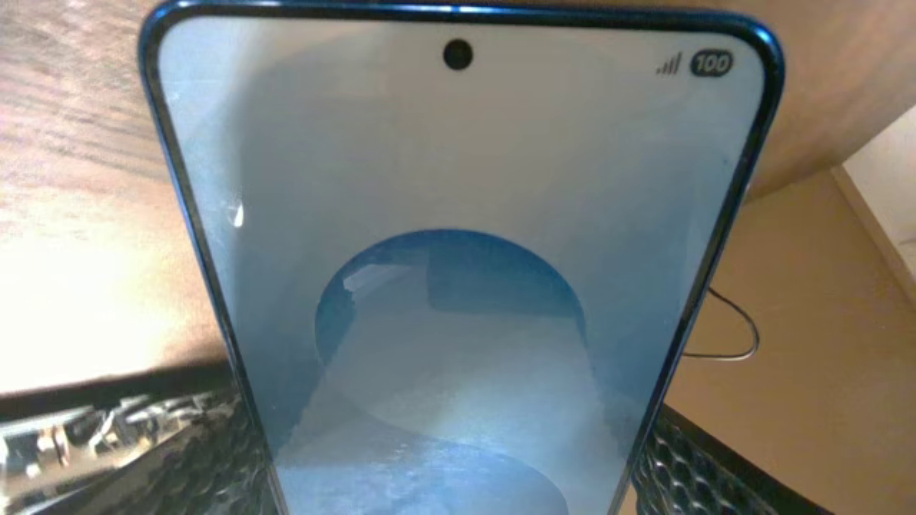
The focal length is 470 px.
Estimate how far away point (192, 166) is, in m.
0.062
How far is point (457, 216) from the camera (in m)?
0.064
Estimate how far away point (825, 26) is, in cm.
22.4
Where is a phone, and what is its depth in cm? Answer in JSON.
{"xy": [463, 169], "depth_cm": 6.1}
